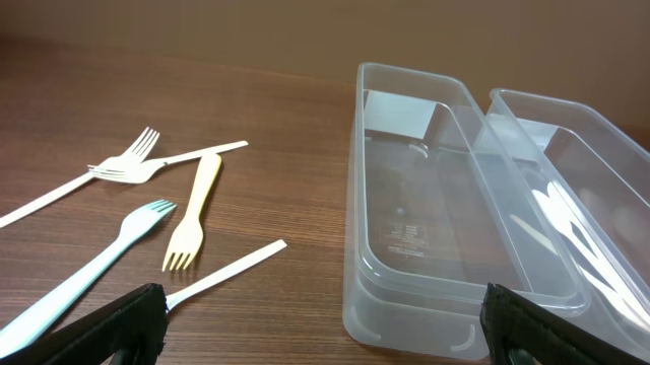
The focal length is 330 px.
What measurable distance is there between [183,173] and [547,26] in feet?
1.97

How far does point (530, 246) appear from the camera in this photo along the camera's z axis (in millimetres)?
234

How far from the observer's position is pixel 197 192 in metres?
0.33

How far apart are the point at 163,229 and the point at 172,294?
6.9cm

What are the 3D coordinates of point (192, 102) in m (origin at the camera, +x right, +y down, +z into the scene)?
(-0.188, -0.114, 0.465)

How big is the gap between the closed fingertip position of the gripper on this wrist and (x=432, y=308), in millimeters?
113

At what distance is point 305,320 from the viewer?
24.8cm

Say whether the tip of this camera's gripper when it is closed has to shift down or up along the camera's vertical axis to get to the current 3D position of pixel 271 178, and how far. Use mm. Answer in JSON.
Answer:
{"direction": "up", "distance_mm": 39}

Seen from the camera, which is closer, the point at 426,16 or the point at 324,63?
the point at 426,16

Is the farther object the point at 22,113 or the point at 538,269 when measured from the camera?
the point at 22,113

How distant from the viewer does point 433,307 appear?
0.599ft

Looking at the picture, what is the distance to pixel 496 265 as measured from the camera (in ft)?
1.03

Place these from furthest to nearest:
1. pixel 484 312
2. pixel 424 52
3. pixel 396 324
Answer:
pixel 424 52 → pixel 396 324 → pixel 484 312

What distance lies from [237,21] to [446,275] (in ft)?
1.63

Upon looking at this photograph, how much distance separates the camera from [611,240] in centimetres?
35.3

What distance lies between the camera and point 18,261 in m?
0.25

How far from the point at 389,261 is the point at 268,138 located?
222 mm

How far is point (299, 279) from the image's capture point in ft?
0.90

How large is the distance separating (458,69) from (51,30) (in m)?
0.70

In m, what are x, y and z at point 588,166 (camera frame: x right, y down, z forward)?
(0.316, -0.020, 0.392)

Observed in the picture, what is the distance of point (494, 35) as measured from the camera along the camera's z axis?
0.54m

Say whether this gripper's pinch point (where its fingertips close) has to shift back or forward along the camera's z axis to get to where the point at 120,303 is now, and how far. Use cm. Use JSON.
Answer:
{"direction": "back", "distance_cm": 1.8}

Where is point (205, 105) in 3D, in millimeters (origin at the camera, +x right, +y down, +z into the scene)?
(-169, -110, 465)

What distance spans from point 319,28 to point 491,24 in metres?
0.28

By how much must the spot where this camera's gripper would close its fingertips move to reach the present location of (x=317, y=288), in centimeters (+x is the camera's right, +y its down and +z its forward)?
(-0.6, 5.2, 17.5)

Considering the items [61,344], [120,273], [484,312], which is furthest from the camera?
[120,273]

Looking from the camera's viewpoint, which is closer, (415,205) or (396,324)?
(396,324)
